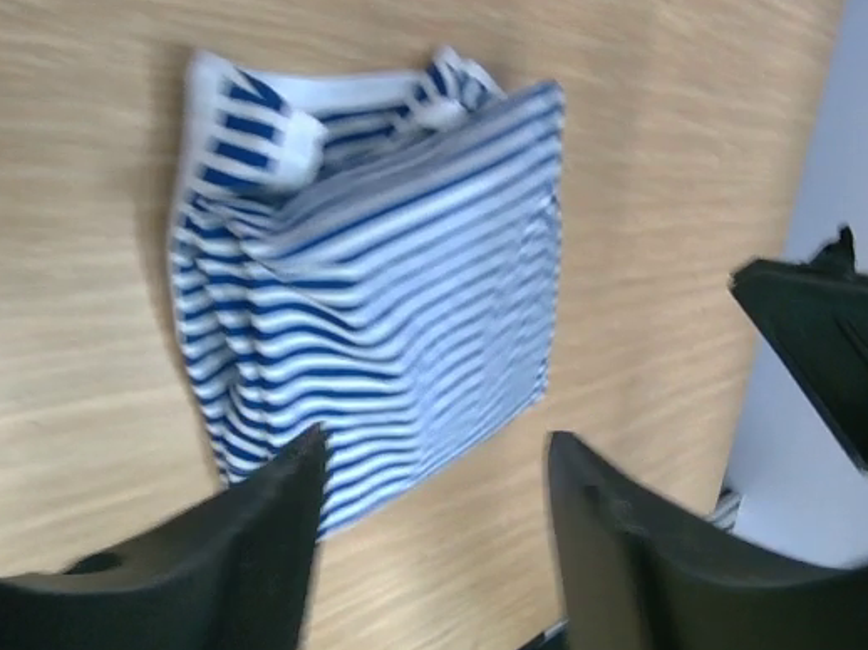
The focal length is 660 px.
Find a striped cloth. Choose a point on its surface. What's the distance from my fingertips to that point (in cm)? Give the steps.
Where the fingertips would meet: at (440, 437), depth ≈ 14.9 cm
Striped cloth: at (366, 220), depth ≈ 22.8 cm
Ahead = object depth - fingertip depth = 22.8 - 14.9 = 7.9 cm
Right of the fingertips ≈ -2.8 cm
Down from the fingertips ≈ -6.6 cm
Straight-line distance = sqrt(ahead^2 + right^2 + down^2) = sqrt(7.9^2 + (-2.8)^2 + (-6.6)^2) = 10.7 cm
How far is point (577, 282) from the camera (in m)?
0.420
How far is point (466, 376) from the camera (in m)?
0.308
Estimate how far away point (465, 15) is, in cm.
29.6
